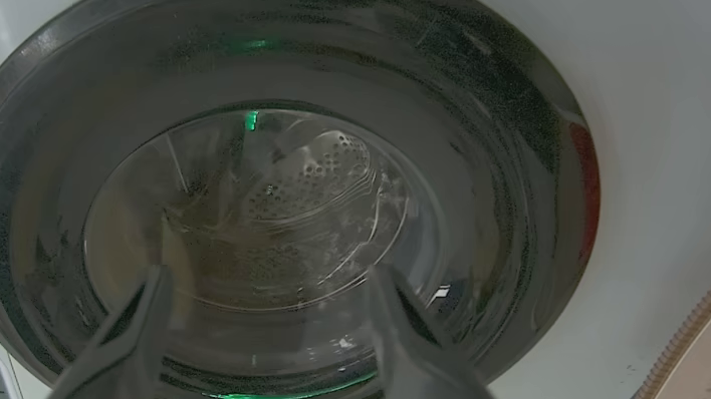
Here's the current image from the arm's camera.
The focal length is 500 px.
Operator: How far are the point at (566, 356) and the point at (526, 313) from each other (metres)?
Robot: About 0.149 m.
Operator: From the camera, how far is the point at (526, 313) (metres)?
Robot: About 0.455 m.
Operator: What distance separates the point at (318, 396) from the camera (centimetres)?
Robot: About 50.4 cm.
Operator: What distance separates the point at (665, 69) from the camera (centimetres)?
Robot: About 40.4 cm.
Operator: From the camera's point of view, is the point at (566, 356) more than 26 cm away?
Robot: Yes.
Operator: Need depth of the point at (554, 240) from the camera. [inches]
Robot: About 16.2 in.
